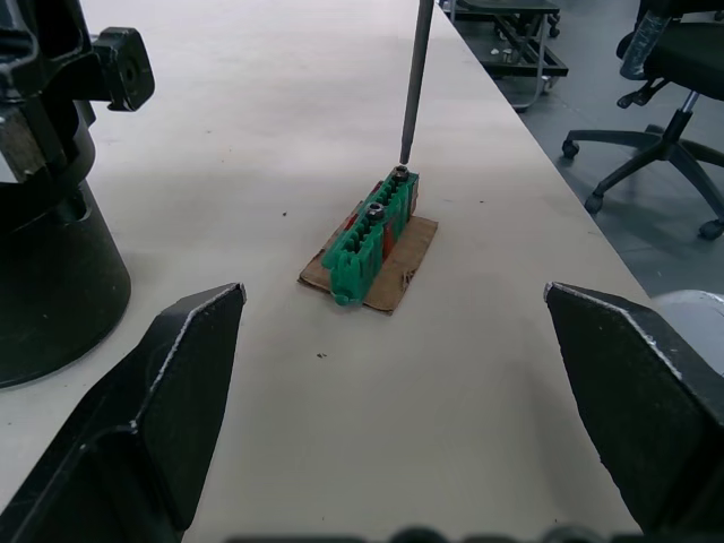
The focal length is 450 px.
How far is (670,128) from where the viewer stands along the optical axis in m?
1.186

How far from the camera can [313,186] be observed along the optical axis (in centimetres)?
15.9

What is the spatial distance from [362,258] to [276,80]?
0.522ft

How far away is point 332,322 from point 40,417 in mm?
66

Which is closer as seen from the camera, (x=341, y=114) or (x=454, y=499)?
(x=454, y=499)

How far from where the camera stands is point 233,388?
10.0cm

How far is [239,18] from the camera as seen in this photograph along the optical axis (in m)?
0.308

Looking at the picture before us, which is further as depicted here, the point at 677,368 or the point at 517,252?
the point at 517,252

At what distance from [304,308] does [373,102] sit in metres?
0.133

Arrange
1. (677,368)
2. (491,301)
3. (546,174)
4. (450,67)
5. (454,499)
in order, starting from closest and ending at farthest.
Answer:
1. (677,368)
2. (454,499)
3. (491,301)
4. (546,174)
5. (450,67)

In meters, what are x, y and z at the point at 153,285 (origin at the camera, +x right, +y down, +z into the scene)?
(-0.057, 0.004, 0.122)

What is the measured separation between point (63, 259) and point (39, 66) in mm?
40

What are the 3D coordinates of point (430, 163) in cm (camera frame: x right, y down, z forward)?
(2.7, -4.2, 17.3)

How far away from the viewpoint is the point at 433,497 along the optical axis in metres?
0.083

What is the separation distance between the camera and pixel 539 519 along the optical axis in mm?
80

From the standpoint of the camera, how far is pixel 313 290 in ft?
0.403

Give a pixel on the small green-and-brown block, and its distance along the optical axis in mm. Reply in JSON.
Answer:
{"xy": [373, 231], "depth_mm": 117}

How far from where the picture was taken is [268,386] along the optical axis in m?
0.100
